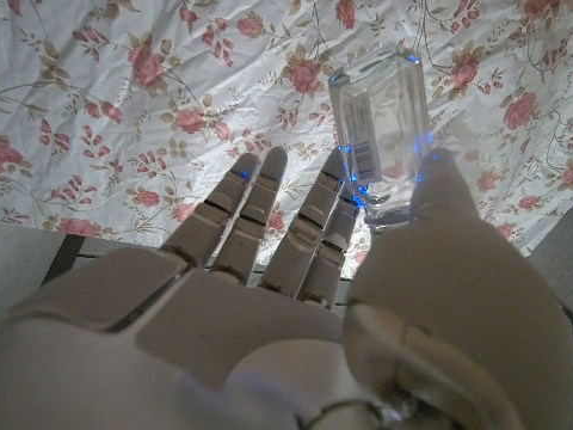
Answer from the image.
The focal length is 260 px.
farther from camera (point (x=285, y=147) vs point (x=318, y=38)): point (x=285, y=147)
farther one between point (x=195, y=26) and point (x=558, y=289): point (x=558, y=289)
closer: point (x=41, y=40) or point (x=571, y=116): point (x=41, y=40)
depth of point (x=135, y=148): 58.2 centimetres
